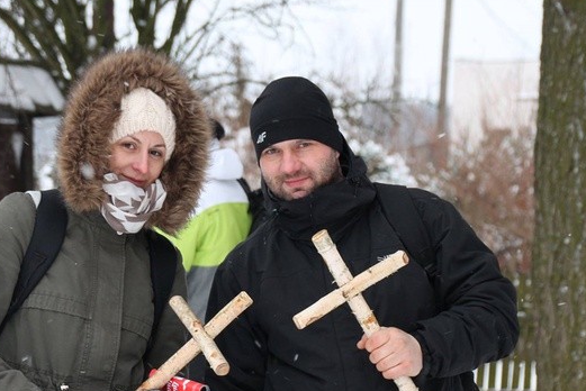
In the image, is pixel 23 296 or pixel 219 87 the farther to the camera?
pixel 219 87

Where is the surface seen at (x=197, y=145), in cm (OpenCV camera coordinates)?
(-27, -14, 278)

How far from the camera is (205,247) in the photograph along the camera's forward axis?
441 centimetres

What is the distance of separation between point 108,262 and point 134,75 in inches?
20.0

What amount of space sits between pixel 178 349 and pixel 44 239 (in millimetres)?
446

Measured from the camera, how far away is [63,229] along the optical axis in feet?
8.11

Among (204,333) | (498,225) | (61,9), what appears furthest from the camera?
(498,225)

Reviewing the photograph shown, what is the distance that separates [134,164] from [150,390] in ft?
1.98

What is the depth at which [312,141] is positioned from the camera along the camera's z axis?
2653 mm

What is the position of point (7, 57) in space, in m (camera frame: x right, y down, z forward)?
(-2.53, -1.22, 8.78)

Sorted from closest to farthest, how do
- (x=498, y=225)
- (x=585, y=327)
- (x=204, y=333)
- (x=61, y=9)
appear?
(x=204, y=333), (x=585, y=327), (x=61, y=9), (x=498, y=225)

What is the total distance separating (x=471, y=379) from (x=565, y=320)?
2992mm

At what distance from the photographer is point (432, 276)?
256 centimetres

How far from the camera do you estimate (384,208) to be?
261cm

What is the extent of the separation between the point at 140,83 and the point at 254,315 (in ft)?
2.24

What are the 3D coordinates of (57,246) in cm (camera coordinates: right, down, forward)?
(-58, 13, 244)

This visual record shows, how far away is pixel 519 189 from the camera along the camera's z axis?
16274 mm

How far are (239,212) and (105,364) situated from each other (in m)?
2.14

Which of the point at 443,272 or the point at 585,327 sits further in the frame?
the point at 585,327

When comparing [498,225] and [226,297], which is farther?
[498,225]

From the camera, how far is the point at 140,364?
257 cm

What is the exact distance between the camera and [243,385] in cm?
264

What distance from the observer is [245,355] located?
2.63 m
